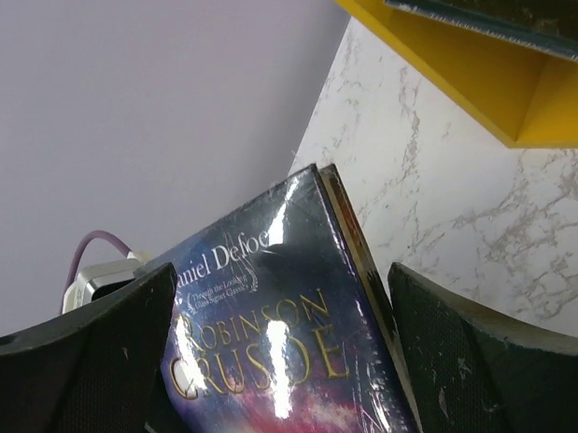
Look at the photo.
Of point (x=221, y=78) and point (x=255, y=260), the shallower in depth is point (x=255, y=260).
Checking point (x=104, y=396) against point (x=381, y=149), the farther from the camera turns out to be point (x=381, y=149).
As for point (x=226, y=41) and point (x=510, y=340), the farther away is point (x=226, y=41).
The camera is separated from point (x=348, y=174) by 50.4 cm.
